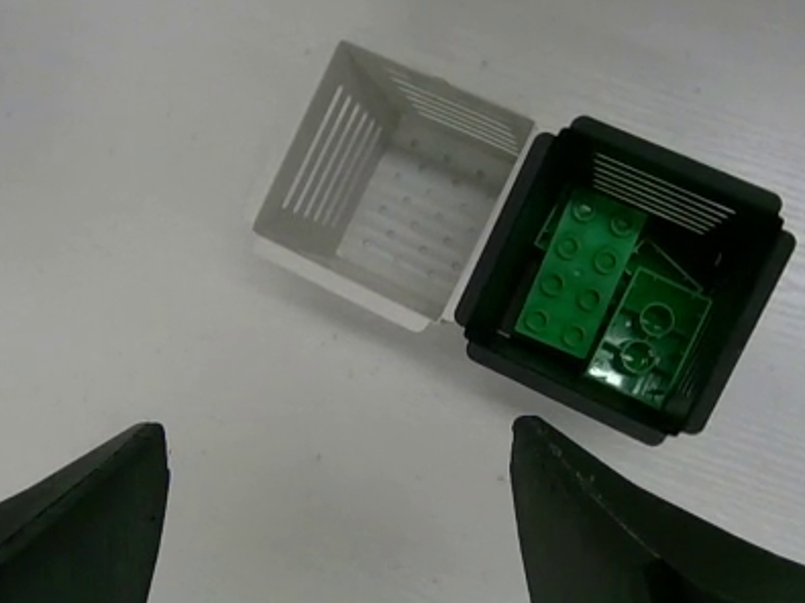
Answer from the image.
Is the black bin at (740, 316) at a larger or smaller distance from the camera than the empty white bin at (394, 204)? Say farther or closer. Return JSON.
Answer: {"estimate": "closer"}
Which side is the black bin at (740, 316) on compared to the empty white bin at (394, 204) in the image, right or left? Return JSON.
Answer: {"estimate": "right"}
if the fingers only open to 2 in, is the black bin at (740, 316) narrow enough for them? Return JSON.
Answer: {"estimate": false}
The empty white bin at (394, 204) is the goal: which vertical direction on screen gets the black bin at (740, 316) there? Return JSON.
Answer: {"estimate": "up"}
